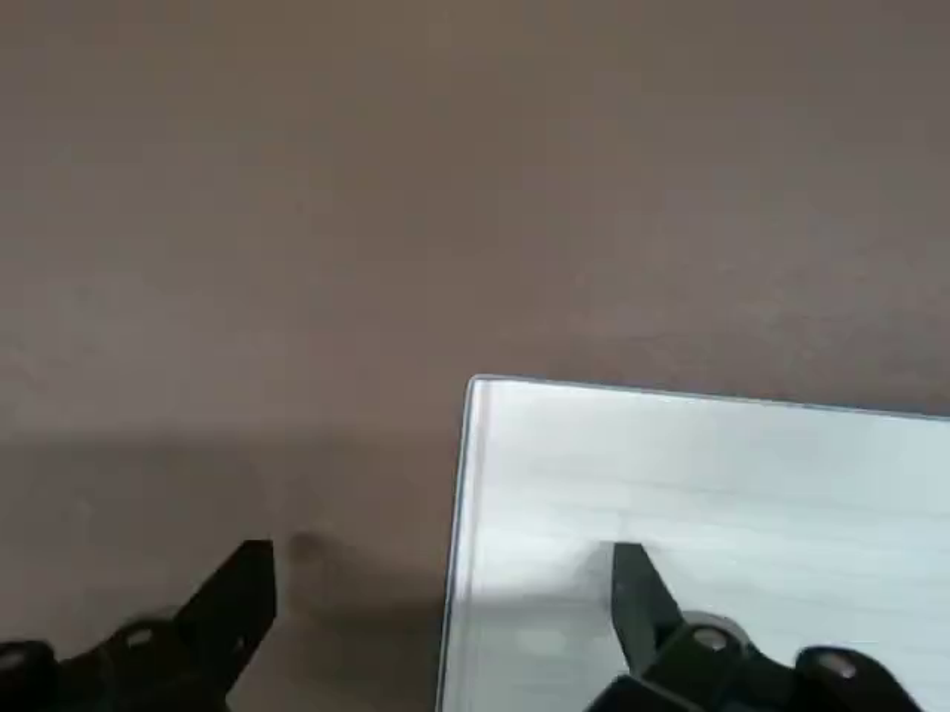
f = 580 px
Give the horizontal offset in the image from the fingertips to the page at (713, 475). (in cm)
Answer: The TCP must translate sideways to align with the page at (713, 475), by 6.9 centimetres right.
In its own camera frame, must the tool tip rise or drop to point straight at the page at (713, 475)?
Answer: For the fingers to point right at the page at (713, 475), the wrist-cam view says move up.
